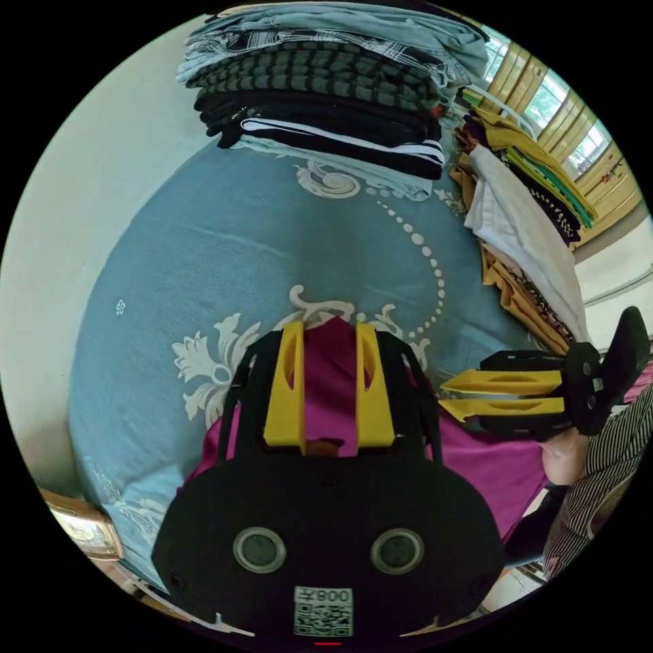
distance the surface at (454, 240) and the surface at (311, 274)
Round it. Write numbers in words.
twenty-four centimetres
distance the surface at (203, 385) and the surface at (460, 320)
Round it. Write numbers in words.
thirty-four centimetres
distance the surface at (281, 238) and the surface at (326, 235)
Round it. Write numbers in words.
six centimetres
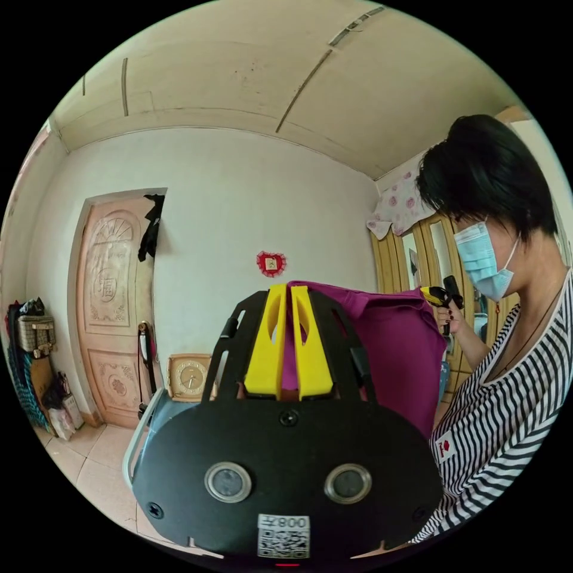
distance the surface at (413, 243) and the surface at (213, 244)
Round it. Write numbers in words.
two hundred forty-two centimetres
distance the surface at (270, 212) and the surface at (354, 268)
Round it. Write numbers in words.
one hundred thirty-six centimetres
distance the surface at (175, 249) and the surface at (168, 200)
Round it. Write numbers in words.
fifty-six centimetres
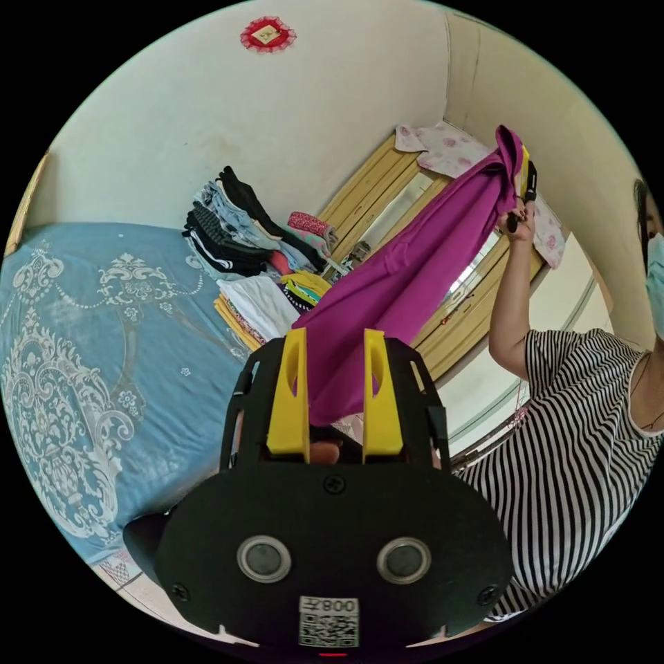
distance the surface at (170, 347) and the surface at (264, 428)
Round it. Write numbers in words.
fifty-eight centimetres
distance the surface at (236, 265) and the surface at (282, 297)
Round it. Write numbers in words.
twenty-nine centimetres
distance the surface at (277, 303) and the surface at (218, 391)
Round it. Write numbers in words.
fifty-three centimetres
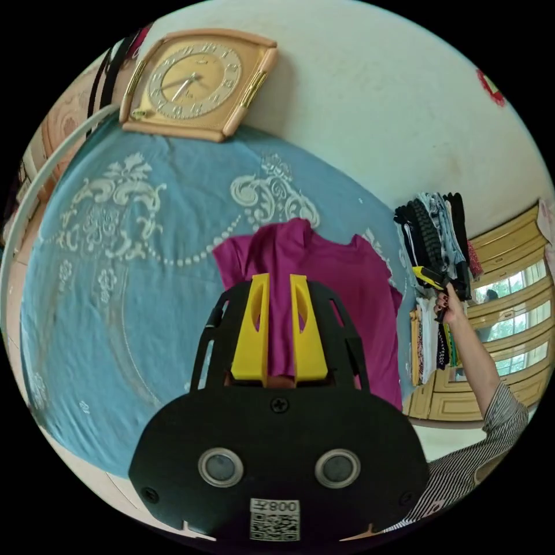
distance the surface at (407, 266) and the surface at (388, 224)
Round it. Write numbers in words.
twenty-six centimetres
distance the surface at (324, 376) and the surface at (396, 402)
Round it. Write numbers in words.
seventy centimetres
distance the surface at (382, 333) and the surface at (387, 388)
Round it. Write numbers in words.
twenty-one centimetres
